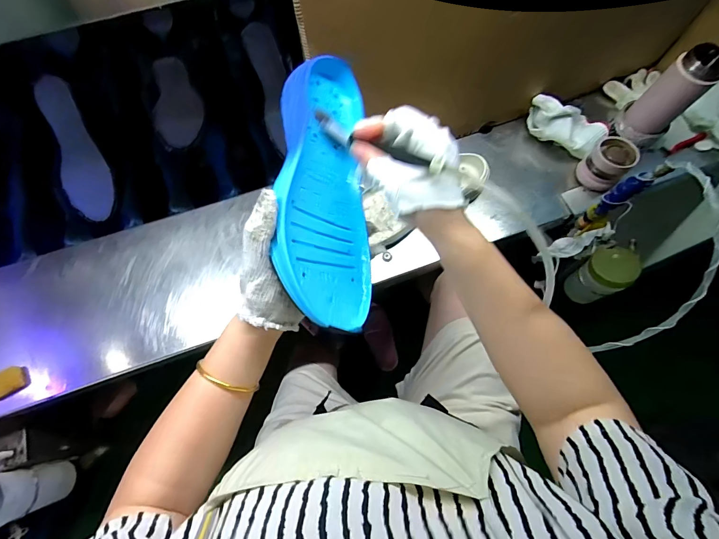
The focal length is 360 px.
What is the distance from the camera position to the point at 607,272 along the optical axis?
66.1 centimetres

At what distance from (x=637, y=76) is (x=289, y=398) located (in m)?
0.921

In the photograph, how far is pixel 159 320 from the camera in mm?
572

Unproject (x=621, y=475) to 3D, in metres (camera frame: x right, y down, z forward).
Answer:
(0.166, 0.131, 0.232)

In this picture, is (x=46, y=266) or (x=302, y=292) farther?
(x=46, y=266)

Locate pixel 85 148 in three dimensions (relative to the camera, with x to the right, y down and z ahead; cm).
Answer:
(-51.3, -22.7, 67.1)

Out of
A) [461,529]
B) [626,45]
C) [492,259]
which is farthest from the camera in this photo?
[626,45]

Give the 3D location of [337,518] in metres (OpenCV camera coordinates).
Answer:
(-0.012, 0.128, 0.185)

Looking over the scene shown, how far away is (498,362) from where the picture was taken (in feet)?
1.101

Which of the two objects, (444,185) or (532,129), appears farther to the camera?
(532,129)

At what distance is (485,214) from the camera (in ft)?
2.105

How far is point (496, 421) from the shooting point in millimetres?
483

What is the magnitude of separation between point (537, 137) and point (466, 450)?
2.022 feet

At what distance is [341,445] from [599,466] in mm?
174

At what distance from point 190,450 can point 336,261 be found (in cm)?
20.8

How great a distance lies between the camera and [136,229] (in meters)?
0.622

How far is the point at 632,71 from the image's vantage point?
72.0 centimetres

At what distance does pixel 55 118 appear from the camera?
2.163 feet

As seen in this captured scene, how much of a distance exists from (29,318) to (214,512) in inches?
21.83

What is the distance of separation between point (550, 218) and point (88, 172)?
0.853 m

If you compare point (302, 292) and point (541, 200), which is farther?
point (541, 200)

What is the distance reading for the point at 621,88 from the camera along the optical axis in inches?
28.15

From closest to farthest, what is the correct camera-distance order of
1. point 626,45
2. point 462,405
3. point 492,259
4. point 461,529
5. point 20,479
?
point 461,529 < point 492,259 < point 462,405 < point 20,479 < point 626,45
